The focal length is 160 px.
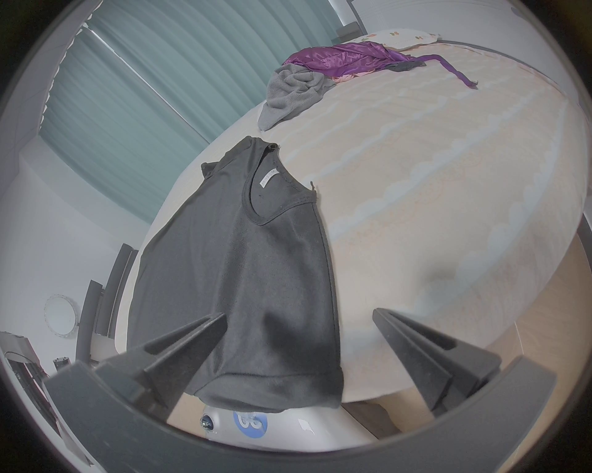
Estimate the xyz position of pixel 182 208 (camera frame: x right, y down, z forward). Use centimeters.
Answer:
(-33.7, -8.4, 40.7)

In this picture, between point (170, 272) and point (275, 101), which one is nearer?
point (170, 272)

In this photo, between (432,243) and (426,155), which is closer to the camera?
(432,243)

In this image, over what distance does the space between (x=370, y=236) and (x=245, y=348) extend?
0.13m

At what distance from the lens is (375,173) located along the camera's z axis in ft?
0.43

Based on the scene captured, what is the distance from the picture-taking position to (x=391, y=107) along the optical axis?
0.16 meters

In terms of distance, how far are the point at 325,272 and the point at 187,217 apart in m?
0.38

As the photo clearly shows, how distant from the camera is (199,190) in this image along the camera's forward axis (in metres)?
0.38

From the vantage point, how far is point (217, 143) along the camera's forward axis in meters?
0.82

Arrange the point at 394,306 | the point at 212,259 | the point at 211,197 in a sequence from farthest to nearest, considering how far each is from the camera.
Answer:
1. the point at 211,197
2. the point at 212,259
3. the point at 394,306

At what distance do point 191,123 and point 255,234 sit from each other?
1752mm

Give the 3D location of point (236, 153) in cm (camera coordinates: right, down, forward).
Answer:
(-14.5, -20.2, 35.1)

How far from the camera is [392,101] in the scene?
0.556ft

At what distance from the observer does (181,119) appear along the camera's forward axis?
1.10 metres

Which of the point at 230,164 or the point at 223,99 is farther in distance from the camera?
the point at 223,99

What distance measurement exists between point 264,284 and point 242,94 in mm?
1661

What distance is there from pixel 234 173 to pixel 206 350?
1.009 ft

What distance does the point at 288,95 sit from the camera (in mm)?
288

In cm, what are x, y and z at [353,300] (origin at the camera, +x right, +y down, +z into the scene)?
(3.6, 4.0, 9.2)

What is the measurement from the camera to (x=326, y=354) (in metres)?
0.08

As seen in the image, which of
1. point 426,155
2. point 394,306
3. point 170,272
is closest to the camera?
point 394,306

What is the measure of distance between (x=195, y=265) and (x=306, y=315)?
18.8cm

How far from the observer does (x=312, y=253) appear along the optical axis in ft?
0.39
